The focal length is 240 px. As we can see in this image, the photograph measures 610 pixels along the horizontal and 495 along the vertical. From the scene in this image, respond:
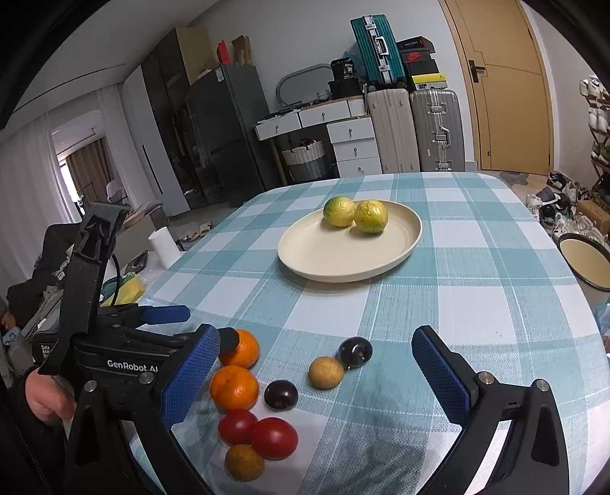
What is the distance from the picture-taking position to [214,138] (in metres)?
2.226

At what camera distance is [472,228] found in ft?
1.003

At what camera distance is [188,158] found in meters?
2.599

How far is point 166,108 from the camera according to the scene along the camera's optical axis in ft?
7.097

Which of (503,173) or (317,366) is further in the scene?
(503,173)

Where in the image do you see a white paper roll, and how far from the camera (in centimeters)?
(164, 243), 68.1 centimeters

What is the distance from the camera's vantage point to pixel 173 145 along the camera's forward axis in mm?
2522

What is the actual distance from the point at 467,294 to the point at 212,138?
284.3cm

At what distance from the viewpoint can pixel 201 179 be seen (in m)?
2.748

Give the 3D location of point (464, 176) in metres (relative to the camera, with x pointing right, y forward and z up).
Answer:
(0.382, 0.483, 0.223)

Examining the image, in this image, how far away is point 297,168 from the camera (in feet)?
6.773

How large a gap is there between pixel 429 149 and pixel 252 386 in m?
1.820

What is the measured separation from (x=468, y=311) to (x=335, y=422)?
166mm

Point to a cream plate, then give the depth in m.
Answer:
[327,263], 0.326 m

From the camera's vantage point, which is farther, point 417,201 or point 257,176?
point 257,176

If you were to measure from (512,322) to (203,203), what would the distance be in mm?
3493

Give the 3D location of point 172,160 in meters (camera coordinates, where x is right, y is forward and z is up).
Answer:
(-2.045, 2.671, 1.477)

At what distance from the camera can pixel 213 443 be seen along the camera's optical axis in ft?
0.494

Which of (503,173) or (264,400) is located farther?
(503,173)

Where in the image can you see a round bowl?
[587,263]
